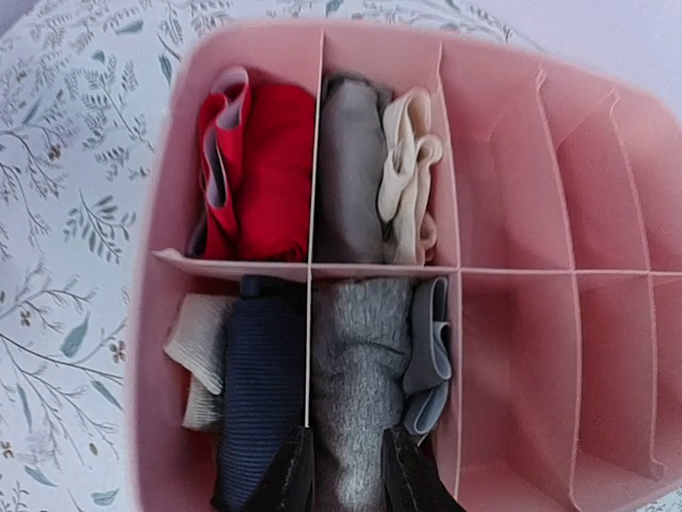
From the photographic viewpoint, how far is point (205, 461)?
150mm

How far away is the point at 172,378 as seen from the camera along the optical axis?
0.132 metres

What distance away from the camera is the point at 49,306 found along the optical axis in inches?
7.35

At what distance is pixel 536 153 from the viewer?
172mm

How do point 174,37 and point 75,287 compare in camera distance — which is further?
point 174,37

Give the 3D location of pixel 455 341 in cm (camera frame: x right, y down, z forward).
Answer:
(4.6, 3.6, 14.0)

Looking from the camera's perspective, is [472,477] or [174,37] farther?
[174,37]

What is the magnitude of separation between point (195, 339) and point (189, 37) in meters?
0.248

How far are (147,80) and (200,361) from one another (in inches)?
8.80

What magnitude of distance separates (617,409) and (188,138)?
266 mm

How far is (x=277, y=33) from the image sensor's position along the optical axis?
151 millimetres

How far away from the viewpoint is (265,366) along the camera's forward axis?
139 mm

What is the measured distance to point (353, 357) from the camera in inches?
5.67

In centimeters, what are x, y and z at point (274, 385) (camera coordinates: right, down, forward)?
(-2.7, 5.3, 13.7)

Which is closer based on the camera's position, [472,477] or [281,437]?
[281,437]

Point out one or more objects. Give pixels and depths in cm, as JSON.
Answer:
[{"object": "pink divided tray", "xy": [512, 139], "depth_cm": 19.5}, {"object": "navy ribbed roll", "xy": [261, 395], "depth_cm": 13.5}]

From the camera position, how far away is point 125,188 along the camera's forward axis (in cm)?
21.0

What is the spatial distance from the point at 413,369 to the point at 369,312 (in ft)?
0.101
